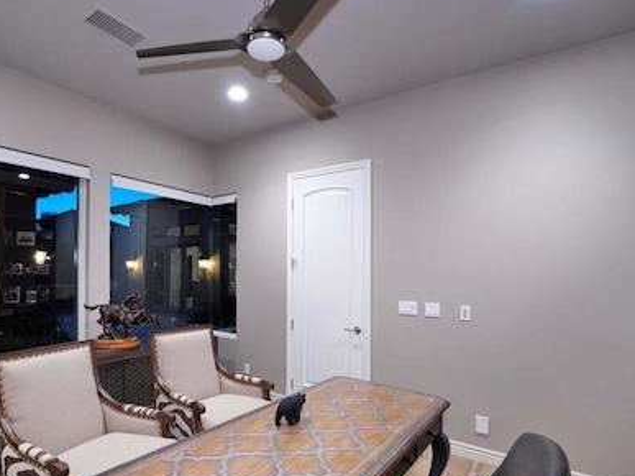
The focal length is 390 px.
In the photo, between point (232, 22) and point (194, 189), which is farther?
point (194, 189)

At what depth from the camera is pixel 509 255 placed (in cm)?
304

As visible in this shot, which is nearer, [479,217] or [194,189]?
[479,217]

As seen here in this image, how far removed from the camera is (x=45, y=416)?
1805 mm

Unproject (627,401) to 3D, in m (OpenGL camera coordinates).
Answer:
(1.96, -1.07, -2.61)

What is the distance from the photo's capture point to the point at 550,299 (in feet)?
9.45

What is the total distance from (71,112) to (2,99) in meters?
0.51

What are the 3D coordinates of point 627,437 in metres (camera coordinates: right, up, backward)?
(1.96, -1.29, -2.59)

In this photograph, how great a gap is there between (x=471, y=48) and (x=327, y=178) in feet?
5.10

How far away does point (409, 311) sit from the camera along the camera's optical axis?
3.37 metres

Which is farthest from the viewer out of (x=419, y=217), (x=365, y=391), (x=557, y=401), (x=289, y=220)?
(x=289, y=220)

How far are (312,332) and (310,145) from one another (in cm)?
190

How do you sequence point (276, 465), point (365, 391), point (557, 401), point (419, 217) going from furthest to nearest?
1. point (419, 217)
2. point (557, 401)
3. point (365, 391)
4. point (276, 465)

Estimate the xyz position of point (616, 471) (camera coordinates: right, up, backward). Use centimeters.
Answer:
(191, -153, -259)

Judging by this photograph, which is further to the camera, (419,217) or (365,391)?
(419,217)

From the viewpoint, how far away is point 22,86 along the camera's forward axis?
3011mm

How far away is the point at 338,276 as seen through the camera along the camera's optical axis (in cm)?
378

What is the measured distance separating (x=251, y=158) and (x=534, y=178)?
277cm

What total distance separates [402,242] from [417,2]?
1.74 metres

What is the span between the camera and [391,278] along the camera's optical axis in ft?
11.5

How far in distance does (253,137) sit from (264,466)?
12.3 ft

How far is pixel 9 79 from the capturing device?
293cm

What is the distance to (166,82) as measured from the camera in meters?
3.25
